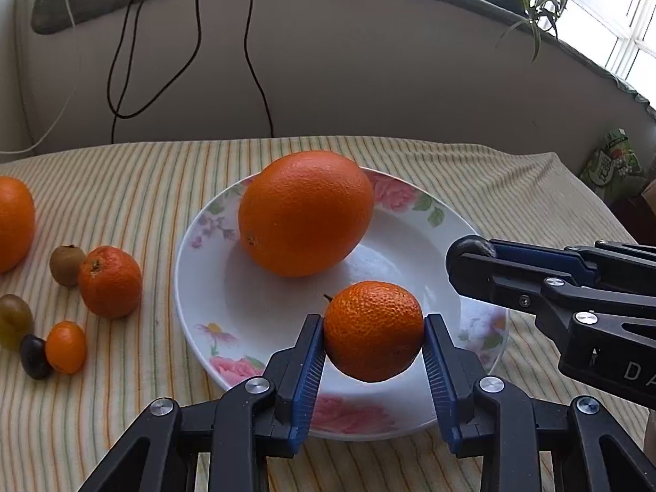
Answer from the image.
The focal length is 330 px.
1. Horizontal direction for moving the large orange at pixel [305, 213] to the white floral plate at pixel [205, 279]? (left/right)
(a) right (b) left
(b) left
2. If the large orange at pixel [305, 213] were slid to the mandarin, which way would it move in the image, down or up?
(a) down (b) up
(a) down
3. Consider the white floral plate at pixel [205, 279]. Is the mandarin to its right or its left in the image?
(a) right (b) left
(a) right
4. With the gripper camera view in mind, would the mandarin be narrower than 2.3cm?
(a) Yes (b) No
(b) No
